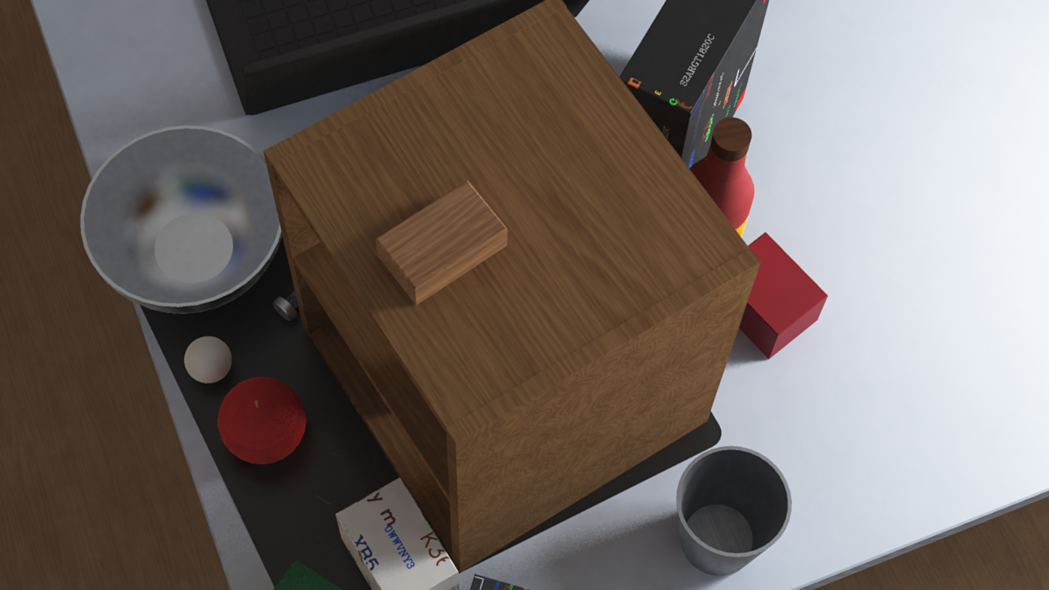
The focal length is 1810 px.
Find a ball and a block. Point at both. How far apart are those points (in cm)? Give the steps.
Ball: at (207, 359), depth ≈ 152.2 cm
Block: at (441, 242), depth ≈ 122.5 cm
Difference across the image ≈ 22.8 cm
Depth difference = 152.2 - 122.5 = 29.7 cm
Distance = √(difference across the image² + depth difference²) = √(22.8² + 29.7²) = 37.4 cm
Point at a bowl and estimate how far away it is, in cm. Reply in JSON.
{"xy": [181, 219], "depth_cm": 161.2}
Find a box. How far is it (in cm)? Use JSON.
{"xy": [779, 299], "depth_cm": 153.8}
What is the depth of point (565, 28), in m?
1.330
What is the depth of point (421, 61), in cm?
167.3
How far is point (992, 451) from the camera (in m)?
1.546
